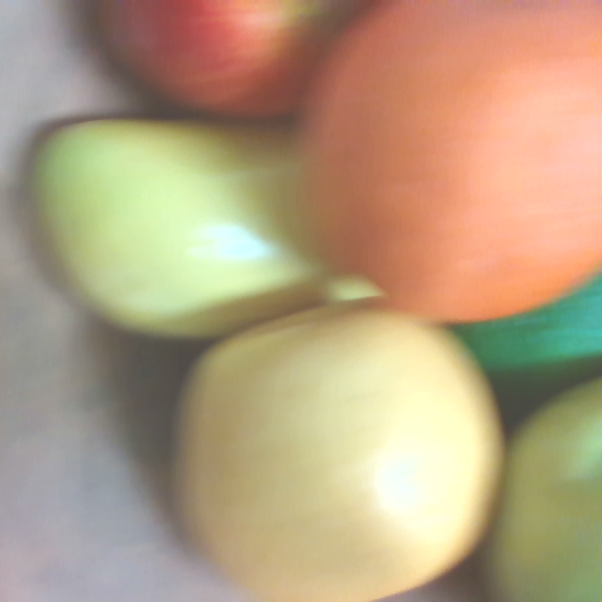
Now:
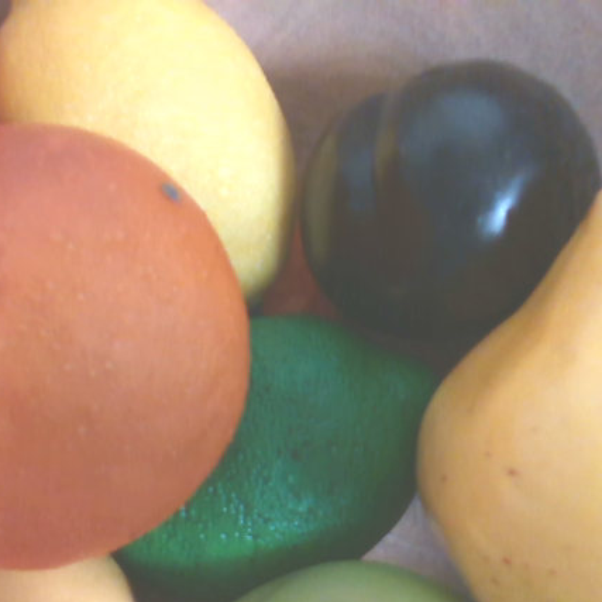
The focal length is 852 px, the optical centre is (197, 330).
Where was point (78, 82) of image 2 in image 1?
out of view
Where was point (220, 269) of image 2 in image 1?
out of view
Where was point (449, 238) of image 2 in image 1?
out of view
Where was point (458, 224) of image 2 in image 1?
out of view
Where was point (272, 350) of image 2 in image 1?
hidden
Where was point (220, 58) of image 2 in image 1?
out of view
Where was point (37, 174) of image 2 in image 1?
out of view
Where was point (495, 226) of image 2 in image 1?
out of view
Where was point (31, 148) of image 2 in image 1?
out of view
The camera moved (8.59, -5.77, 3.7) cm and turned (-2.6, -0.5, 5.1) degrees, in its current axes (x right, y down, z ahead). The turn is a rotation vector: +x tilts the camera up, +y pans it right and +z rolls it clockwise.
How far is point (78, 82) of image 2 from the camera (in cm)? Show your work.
Match in image 1: out of view, so can't triangulate
Estimated depth ≈ 17.4 cm
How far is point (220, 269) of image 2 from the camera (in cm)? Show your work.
Match in image 1: out of view, so can't triangulate
Estimated depth ≈ 13.7 cm
